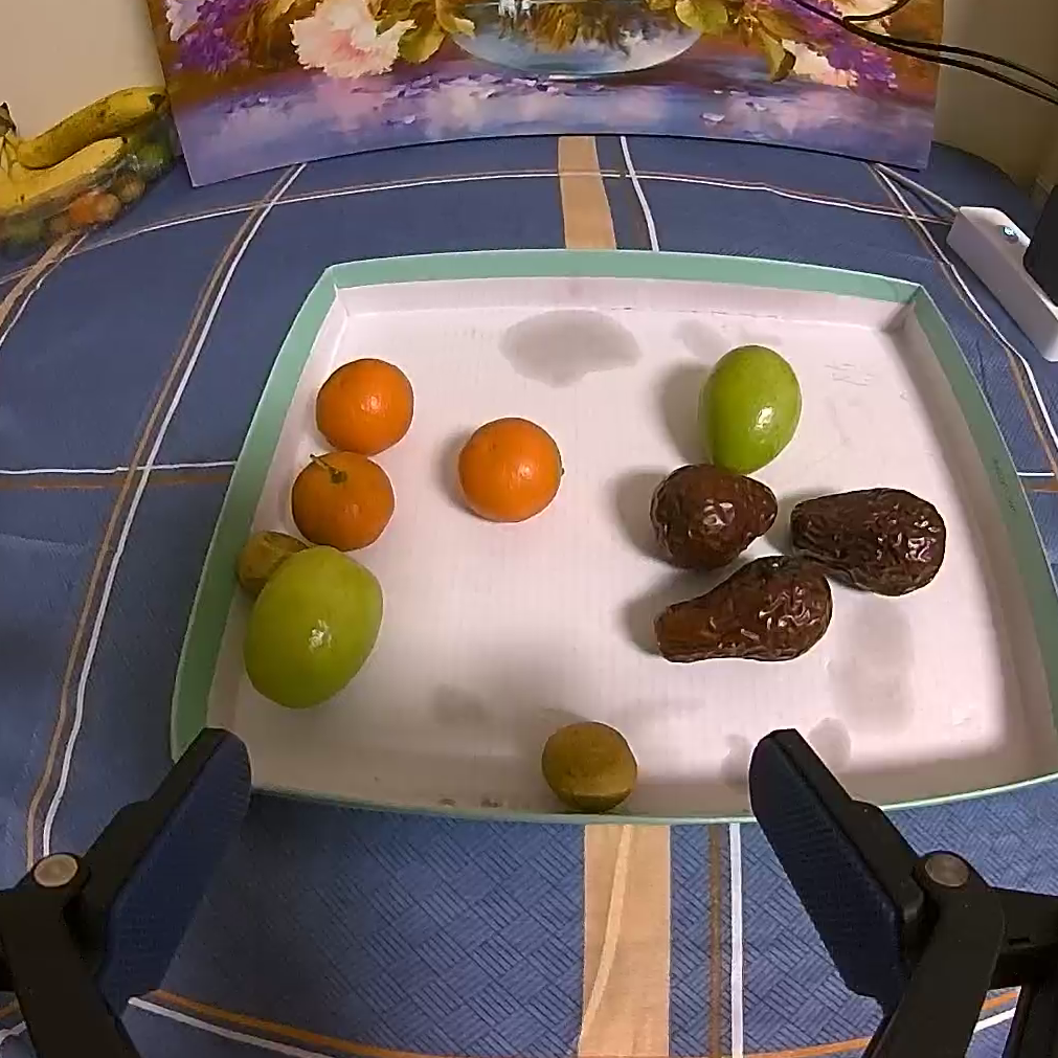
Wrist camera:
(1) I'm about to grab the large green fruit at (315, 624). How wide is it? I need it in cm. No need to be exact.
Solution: 4
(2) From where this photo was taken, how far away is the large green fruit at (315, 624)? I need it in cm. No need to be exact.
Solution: 18
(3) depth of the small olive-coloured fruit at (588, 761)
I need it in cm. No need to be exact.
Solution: 17
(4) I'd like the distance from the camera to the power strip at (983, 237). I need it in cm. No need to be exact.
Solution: 27
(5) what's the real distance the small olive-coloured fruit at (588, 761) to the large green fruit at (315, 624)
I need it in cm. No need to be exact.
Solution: 9
